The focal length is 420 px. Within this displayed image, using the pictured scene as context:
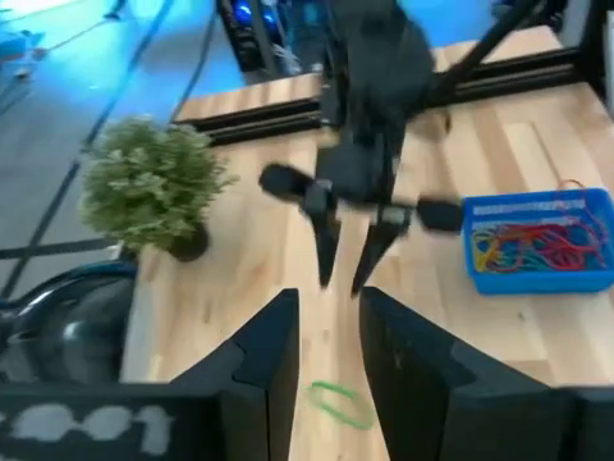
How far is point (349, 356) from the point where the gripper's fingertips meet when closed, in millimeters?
382

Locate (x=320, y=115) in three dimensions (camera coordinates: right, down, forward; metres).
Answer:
(0.024, -0.207, 0.753)

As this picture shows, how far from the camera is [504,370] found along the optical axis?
0.213 feet

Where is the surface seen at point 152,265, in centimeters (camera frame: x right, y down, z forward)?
(-23.9, 5.4, 63.2)

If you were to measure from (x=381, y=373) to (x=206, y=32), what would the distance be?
3.871 meters

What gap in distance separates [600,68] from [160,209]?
668 mm

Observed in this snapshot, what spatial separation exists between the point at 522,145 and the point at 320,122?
32.8cm

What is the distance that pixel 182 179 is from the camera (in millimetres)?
495

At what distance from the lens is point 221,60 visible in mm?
3058

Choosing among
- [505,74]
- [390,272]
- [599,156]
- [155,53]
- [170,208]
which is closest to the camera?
[170,208]

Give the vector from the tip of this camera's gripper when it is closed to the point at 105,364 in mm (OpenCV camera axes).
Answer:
(-124, 58, 126)

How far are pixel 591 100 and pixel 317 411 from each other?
607mm

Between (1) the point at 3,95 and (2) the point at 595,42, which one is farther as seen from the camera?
(1) the point at 3,95

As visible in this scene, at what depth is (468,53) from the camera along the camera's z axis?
0.651 metres

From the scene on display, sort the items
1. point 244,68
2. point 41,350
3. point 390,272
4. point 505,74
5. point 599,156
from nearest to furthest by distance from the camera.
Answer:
point 41,350 → point 390,272 → point 599,156 → point 505,74 → point 244,68

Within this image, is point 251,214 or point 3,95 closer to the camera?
point 251,214

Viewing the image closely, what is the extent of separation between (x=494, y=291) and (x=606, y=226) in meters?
0.135

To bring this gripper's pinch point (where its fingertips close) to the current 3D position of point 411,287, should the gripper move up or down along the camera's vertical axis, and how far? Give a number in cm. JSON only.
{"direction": "down", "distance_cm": 4.9}

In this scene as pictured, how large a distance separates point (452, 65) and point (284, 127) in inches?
12.07

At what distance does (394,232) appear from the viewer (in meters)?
0.366

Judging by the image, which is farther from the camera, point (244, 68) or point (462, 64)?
point (244, 68)

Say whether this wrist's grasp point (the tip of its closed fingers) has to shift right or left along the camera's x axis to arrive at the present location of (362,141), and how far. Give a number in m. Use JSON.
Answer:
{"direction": "right", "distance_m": 0.037}

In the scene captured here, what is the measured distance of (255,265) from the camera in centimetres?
58.5

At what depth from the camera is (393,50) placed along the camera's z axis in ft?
0.995

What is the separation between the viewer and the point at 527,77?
2.253ft

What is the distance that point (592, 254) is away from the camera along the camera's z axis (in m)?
0.463

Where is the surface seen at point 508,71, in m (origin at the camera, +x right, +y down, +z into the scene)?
(0.340, -0.269, 0.708)
